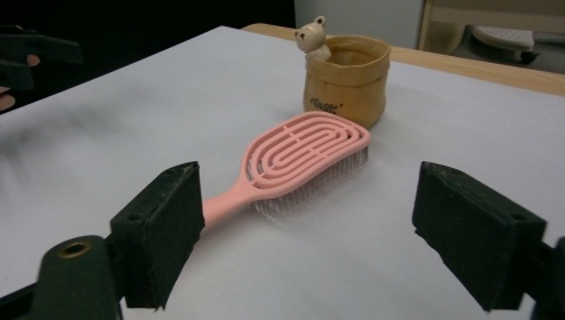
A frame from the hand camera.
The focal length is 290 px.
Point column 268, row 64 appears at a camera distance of four hundred fifty-six millimetres.
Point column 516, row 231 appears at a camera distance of sixty-two millimetres.
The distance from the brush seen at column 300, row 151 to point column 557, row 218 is one hundred eighty-three millimetres.
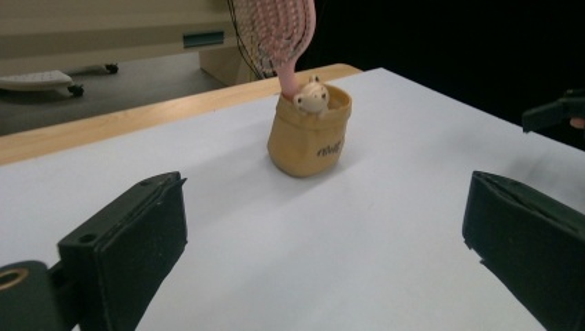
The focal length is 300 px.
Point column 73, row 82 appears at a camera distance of one thousand five hundred sixty-nine millimetres.
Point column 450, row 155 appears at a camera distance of three hundred ninety-four millimetres.
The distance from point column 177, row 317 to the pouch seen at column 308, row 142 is one hundred eighty-two millimetres.
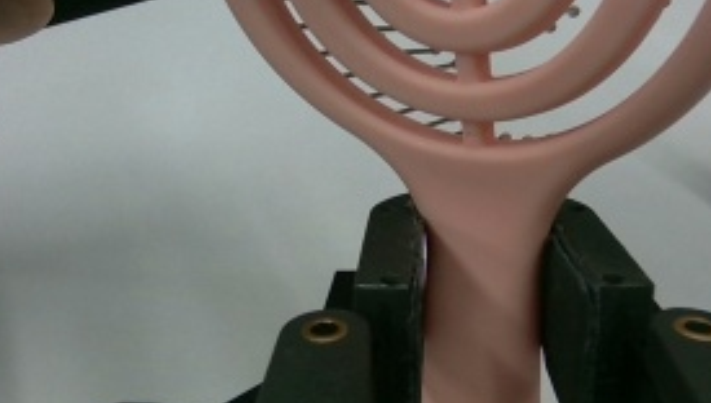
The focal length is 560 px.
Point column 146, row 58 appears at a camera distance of four hundred four millimetres.
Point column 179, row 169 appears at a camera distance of three hundred nine millimetres.
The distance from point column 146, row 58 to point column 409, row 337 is three hundred seventy-nine millimetres.
